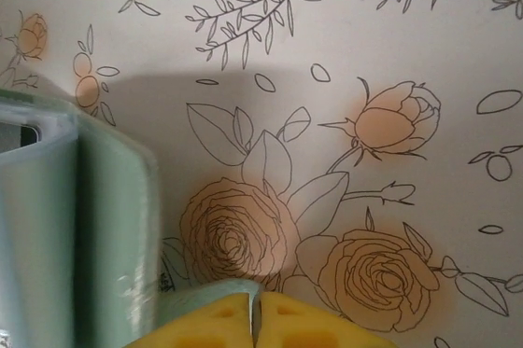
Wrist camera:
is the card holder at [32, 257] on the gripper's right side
No.
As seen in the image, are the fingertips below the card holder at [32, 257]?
Yes.
